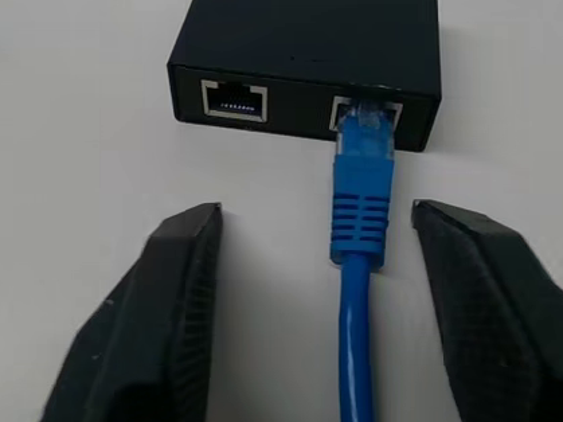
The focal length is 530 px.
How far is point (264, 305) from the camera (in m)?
0.097
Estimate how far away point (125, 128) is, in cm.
12.2
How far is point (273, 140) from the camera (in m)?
0.120
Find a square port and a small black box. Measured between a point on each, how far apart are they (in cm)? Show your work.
Square port: pixel (237, 101), depth ≈ 11.5 cm
Small black box: pixel (293, 34), depth ≈ 11.4 cm
Gap across the image ≈ 1.9 cm
Depth gap = 11.5 − 11.4 = 0.1 cm
Total distance = √(gap across the image² + depth gap²) = √(1.9² + 0.1²) = 1.9 cm
